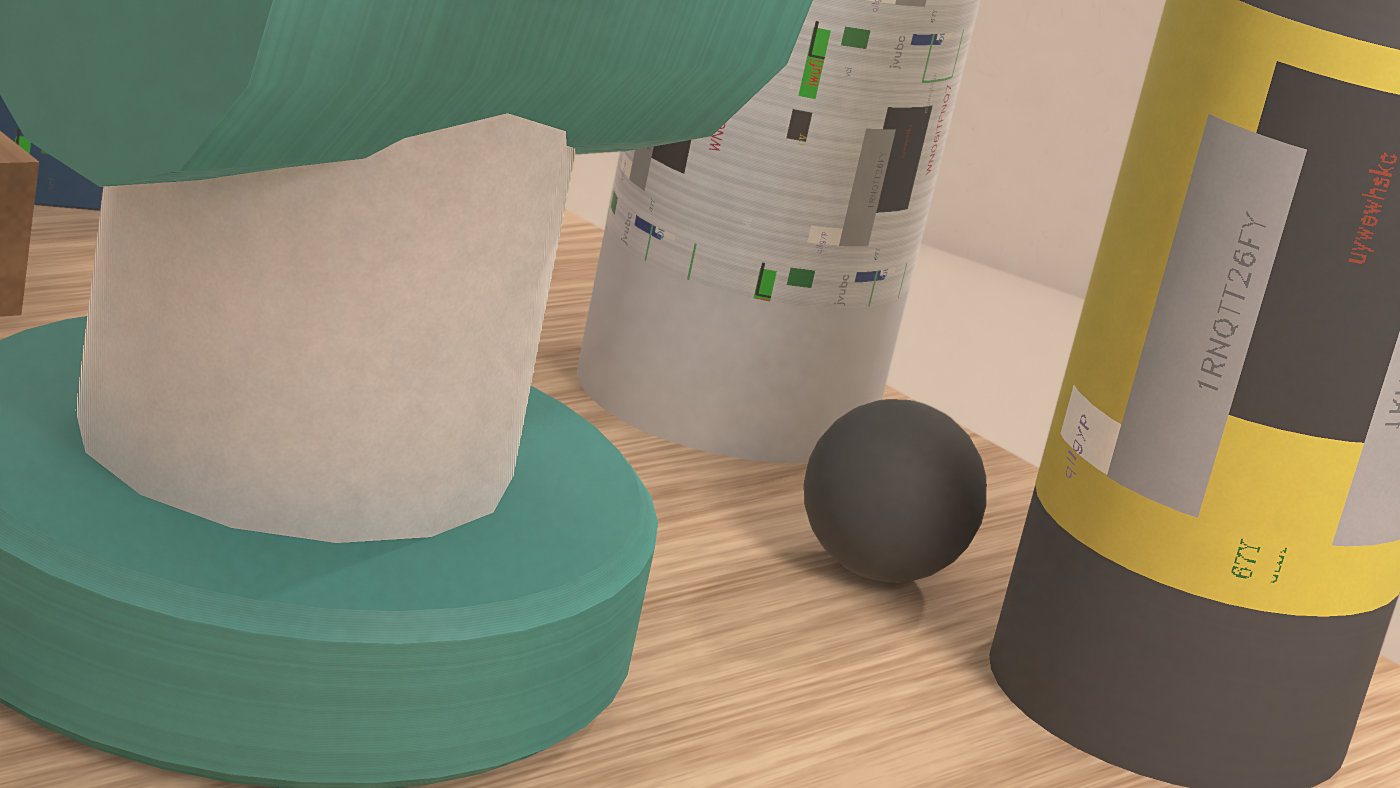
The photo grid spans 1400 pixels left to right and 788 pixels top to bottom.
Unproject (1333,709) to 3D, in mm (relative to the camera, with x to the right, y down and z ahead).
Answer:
(125, 62, 522)

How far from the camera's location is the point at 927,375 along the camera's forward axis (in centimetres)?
326.0

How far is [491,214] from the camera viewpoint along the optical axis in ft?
1.480

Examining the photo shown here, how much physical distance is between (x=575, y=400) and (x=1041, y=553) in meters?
0.151

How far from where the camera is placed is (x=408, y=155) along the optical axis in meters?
0.438

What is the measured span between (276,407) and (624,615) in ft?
0.253

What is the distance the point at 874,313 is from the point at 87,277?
193 mm

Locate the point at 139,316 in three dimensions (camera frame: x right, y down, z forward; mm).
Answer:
(-97, -13, 458)

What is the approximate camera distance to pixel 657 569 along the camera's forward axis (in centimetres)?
56.2

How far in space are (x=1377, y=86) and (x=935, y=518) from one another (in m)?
0.140

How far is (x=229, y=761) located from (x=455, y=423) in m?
0.070

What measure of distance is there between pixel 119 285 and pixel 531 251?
7.2cm

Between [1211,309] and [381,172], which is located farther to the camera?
[1211,309]

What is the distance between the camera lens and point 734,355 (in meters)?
0.618

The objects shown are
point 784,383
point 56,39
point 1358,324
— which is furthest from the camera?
point 784,383

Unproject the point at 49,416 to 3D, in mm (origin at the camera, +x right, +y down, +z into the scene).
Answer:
(-120, 4, 487)

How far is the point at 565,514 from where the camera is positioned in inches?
19.41

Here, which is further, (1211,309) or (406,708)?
(1211,309)

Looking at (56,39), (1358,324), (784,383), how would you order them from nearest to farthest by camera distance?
(56,39) < (1358,324) < (784,383)

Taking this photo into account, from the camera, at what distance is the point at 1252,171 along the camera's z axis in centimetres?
47.9

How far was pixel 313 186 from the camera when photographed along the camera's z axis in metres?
0.438

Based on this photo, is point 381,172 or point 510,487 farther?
point 510,487

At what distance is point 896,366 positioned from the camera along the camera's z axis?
326.7 centimetres
